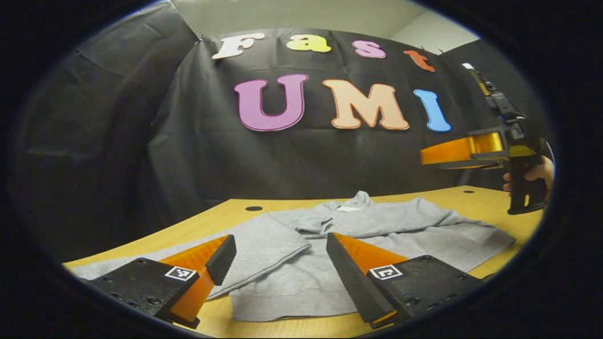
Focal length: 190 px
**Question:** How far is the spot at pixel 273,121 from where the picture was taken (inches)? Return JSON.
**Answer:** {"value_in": 28.0}

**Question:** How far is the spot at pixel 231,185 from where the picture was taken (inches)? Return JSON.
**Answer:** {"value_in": 28.1}

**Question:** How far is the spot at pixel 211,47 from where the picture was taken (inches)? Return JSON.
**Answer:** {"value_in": 27.2}

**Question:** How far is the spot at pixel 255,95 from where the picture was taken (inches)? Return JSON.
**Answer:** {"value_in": 27.8}

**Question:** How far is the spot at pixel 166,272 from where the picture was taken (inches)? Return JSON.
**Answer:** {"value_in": 2.3}

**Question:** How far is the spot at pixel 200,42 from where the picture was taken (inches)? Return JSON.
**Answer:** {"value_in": 26.6}

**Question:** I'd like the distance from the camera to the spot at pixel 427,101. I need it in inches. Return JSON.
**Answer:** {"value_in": 26.1}

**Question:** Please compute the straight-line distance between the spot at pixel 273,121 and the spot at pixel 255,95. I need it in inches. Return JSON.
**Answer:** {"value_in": 6.3}

